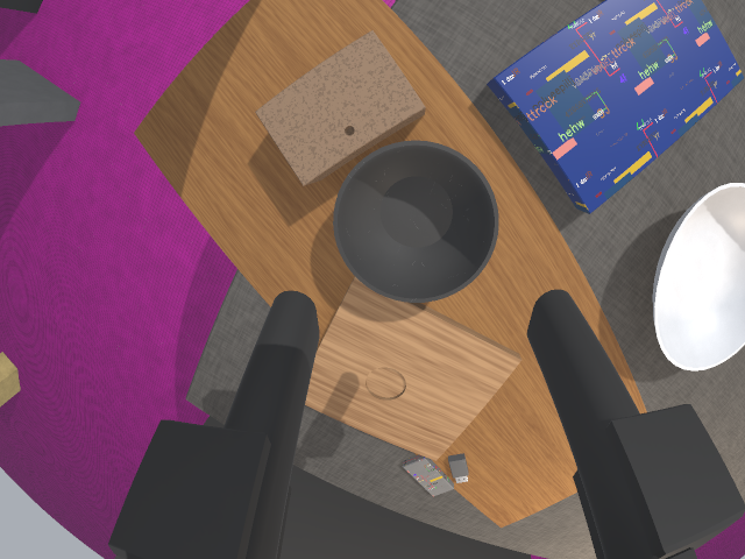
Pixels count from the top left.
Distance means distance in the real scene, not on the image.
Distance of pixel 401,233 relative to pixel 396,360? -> 0.10 m
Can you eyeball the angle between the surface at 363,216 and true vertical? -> 35 deg
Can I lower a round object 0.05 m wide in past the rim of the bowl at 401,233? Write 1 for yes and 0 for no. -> 1
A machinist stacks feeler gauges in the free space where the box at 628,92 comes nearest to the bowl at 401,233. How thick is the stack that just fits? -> 0.05 m
